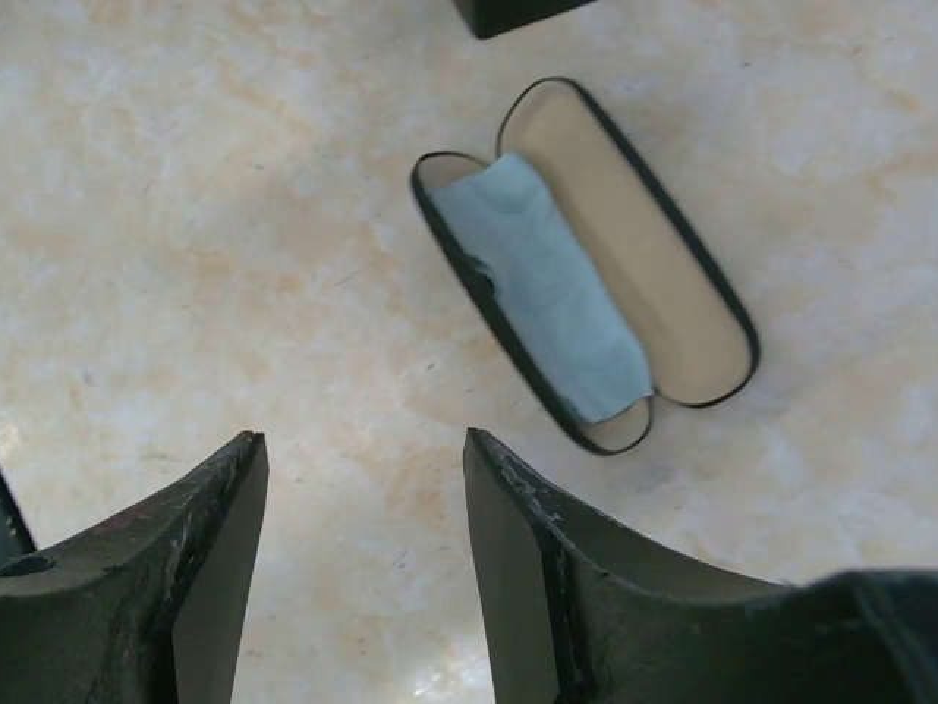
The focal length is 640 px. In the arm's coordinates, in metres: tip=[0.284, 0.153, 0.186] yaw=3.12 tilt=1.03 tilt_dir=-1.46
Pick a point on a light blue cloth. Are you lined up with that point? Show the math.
Light blue cloth: at (499, 211)
Going straight down, the gripper lands at: (443, 447)
Offset right in the image: about 0.031 m
Offset up in the image: about 0.114 m
Image right, in the arm's axes = (cos(yaw), sin(yaw)) = (cos(3.12), sin(3.12)) = (-1.000, 0.022)
Image up, in the arm's axes = (-sin(yaw), cos(yaw)) = (-0.022, -1.000)
Move = offset right * image right + offset up * image up = 0.031 * (-1.000, 0.022) + 0.114 * (-0.022, -1.000) = (-0.034, -0.113) m
New position = tip + move = (0.284, 0.153) + (-0.034, -0.113) = (0.250, 0.040) m
Distance to move = sqrt((-0.034)^2 + (-0.113)^2) = 0.118 m
Lined up (within 0.02 m)? 0.118 >= 0.02, so no
